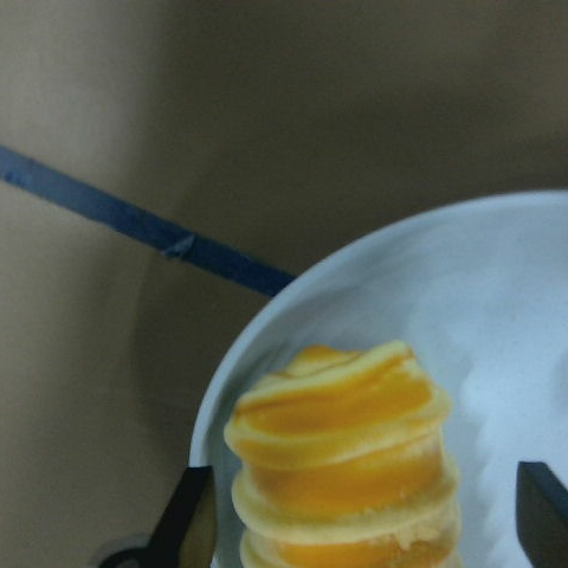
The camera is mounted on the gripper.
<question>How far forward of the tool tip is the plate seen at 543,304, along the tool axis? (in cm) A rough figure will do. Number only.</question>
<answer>1</answer>
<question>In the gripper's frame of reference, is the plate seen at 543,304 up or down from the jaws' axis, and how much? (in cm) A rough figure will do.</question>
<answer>5 up</answer>
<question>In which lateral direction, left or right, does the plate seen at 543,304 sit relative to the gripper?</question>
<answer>right</answer>
